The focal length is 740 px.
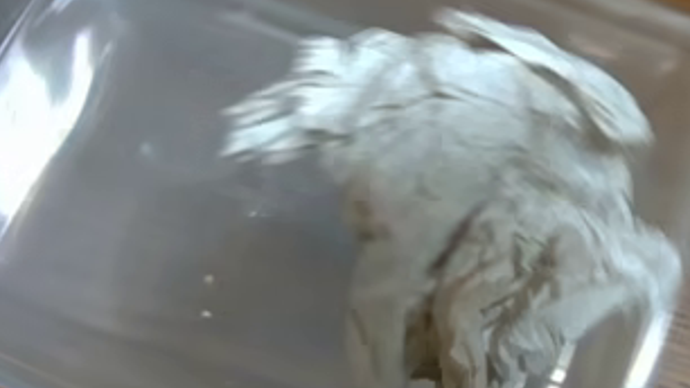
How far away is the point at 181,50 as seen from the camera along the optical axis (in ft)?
1.222

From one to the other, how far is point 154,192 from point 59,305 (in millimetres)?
62

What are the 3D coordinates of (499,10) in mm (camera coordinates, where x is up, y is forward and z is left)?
(68, 263, -57)

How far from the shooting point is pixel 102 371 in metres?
0.334

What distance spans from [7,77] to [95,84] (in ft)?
0.135

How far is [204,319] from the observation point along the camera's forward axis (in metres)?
0.333

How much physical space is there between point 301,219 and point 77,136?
0.375 ft

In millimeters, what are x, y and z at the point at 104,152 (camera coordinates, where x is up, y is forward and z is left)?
(20, 364, 108)

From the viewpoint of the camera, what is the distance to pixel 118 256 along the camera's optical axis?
13.73 inches

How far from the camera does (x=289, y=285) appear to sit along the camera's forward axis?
33.1 cm

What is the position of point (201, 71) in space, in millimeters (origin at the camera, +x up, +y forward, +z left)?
(59, 368, 66)

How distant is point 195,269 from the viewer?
1.118ft

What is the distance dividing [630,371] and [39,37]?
31.8cm

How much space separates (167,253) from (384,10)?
0.144 metres

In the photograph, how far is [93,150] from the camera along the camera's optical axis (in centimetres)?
36.5

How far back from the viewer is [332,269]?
1.083 ft

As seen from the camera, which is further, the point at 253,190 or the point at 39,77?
the point at 39,77

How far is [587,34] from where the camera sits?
0.810 feet

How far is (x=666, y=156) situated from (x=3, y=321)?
28.5 cm
